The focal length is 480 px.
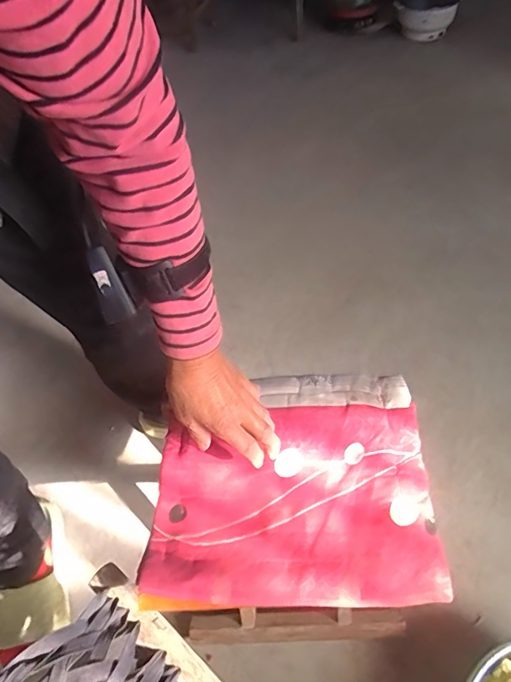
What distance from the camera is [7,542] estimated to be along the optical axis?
0.692m

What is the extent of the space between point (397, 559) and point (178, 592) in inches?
8.65

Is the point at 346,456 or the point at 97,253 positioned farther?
the point at 346,456

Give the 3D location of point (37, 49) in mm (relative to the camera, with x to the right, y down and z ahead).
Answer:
(-107, -144, 234)

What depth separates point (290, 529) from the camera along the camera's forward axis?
1.657 ft

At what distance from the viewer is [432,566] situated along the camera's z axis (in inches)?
18.46

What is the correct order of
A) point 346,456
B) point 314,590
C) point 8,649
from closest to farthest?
point 314,590 < point 346,456 < point 8,649

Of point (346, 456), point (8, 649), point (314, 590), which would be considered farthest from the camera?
point (8, 649)

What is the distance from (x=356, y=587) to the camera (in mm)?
466

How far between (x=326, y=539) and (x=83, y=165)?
41.6 centimetres

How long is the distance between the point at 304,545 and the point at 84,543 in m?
0.484

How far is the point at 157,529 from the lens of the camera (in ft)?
1.736

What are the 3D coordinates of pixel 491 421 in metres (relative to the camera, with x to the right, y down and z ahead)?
(0.441, 0.150, 0.888)

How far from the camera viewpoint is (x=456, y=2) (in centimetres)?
171.3

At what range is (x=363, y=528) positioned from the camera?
1.654 feet

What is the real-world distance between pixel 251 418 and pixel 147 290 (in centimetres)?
18.1

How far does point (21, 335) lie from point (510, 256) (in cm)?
115.0

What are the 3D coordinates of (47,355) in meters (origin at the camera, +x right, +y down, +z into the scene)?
(-0.469, 0.033, 1.074)

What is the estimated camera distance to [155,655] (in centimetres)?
49.0

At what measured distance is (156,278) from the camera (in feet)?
1.327

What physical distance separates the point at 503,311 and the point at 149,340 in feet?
2.498

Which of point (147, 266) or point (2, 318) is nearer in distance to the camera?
point (147, 266)

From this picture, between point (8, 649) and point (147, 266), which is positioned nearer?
point (147, 266)
